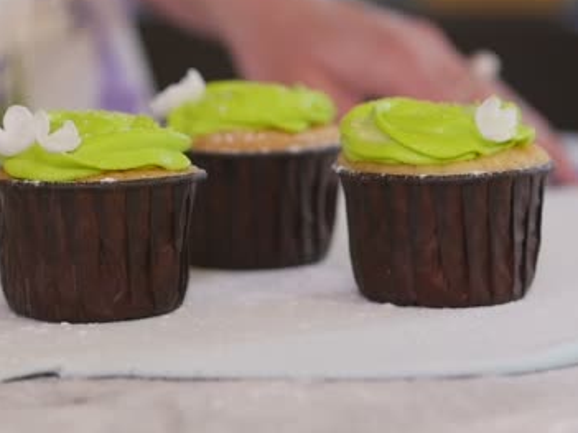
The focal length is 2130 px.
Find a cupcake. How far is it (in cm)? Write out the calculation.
Location: (91, 214)
Opposite edges: (43, 112), (137, 316)
Apparent size = sqrt((137 - 43)^2 + (316 - 112)^2) = 225 px
Physical size: about 7.0 cm
Distance = focal length * physical size / apparent size = 2130 * 7.0 / 225 = 66.3 cm
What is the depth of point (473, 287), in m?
0.67
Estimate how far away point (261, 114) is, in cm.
76.3
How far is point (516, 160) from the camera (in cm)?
68.6
